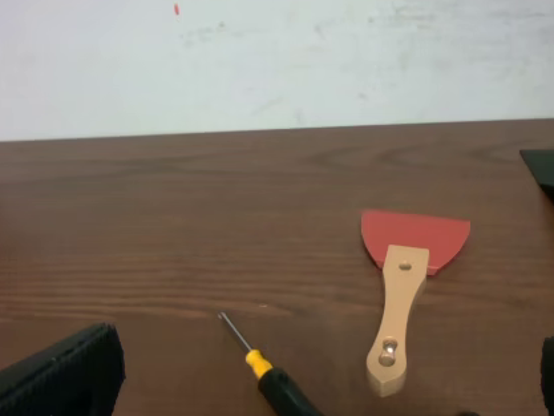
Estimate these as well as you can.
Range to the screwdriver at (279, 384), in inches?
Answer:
Estimated at 10in.
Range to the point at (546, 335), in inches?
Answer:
Estimated at 11in.
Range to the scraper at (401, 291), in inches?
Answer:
Estimated at 12in.
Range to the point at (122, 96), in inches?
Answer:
Estimated at 25in.
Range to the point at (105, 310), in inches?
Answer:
Estimated at 14in.
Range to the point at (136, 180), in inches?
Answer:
Estimated at 21in.
